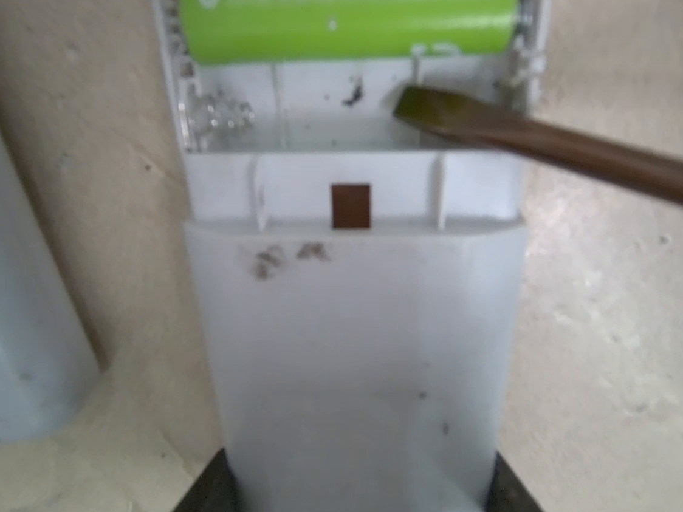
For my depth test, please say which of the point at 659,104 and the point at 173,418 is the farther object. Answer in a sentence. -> Between the point at 659,104 and the point at 173,418, the one lying at greater depth is the point at 173,418.
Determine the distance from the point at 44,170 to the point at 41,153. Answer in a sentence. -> The actual distance between the point at 44,170 and the point at 41,153 is close to 3mm.
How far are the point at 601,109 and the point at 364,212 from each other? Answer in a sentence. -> The real-world distance between the point at 601,109 and the point at 364,212 is approximately 43mm.
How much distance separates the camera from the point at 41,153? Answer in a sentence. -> Looking through the camera, the point at 41,153 is about 75mm away.
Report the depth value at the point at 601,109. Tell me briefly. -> The depth of the point at 601,109 is 65mm.
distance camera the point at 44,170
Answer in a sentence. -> The distance from the camera to the point at 44,170 is 76mm.
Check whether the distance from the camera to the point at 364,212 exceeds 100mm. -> no
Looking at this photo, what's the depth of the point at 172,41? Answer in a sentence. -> From where the picture was taken, the point at 172,41 is about 60mm away.
